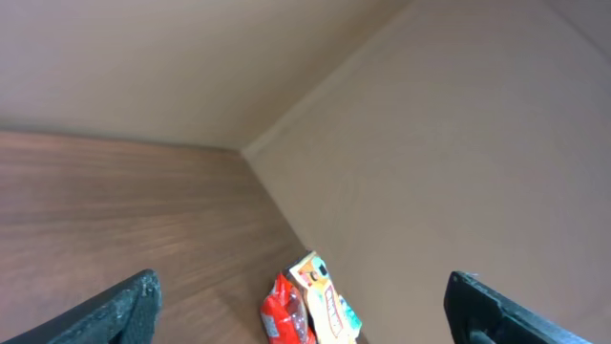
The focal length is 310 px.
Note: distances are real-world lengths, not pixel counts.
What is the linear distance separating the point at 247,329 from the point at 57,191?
29.0 cm

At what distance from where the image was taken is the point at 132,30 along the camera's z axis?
332mm

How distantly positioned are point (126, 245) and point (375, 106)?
524 millimetres

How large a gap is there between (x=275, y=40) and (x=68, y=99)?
295mm

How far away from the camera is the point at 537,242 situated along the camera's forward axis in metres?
0.556

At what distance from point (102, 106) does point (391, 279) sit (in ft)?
1.968

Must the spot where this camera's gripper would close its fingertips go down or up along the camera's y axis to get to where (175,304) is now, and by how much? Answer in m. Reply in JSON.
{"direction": "down", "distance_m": 0.122}

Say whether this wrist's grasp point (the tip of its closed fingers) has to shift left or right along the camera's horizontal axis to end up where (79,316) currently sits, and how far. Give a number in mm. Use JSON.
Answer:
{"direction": "left", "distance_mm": 46}

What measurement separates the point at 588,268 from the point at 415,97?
0.425 metres

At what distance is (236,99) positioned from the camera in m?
0.573

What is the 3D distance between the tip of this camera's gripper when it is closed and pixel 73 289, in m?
0.299

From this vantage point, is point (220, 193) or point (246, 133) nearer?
point (220, 193)

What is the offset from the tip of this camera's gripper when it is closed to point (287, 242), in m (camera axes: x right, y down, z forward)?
(-0.032, 0.121, 0.586)

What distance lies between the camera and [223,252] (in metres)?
0.492

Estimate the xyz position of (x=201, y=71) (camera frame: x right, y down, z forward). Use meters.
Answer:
(-0.148, -0.148, 0.456)

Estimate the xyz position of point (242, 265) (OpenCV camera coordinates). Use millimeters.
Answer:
(-98, 155, 511)

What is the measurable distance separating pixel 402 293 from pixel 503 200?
0.270 meters

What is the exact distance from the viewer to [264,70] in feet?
1.790

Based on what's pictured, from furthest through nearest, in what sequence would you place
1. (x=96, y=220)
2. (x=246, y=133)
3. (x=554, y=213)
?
(x=246, y=133) → (x=554, y=213) → (x=96, y=220)

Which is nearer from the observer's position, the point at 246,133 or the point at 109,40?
the point at 109,40

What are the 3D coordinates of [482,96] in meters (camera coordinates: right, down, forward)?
(0.345, -0.144, 0.589)

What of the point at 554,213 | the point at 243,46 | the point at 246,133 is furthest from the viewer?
the point at 246,133

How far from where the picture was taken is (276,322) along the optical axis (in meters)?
0.418

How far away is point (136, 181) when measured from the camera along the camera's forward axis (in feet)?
1.453

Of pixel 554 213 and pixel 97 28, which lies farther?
pixel 554 213

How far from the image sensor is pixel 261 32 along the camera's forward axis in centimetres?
46.0

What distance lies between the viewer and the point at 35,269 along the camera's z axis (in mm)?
274
